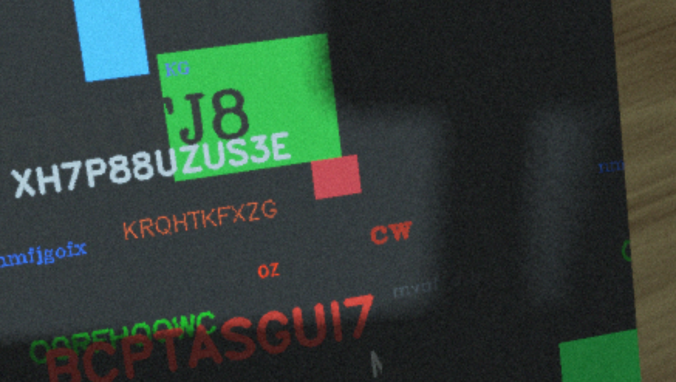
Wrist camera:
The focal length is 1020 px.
Q1. Tell me if the book located at (204, 166) is beyond 100 mm from the camera.
A1. Yes.

Q2. please estimate depth for the spot at (515, 240)
Report lengths in mm.
A2. 155 mm.

Q3. Tell me the distance from the viewpoint to the spot at (232, 45). Report lengths in mm.
A3. 142 mm.

Q4. What distance is there between the book located at (204, 166) and the spot at (515, 240)? Report lengths in mm.
A4. 48 mm.

Q5. How far back from the lens is the spot at (381, 243)? Report lengths in mm.
A5. 150 mm.

Q6. Range to the spot at (200, 104)? Report lengths in mm.
A6. 142 mm.

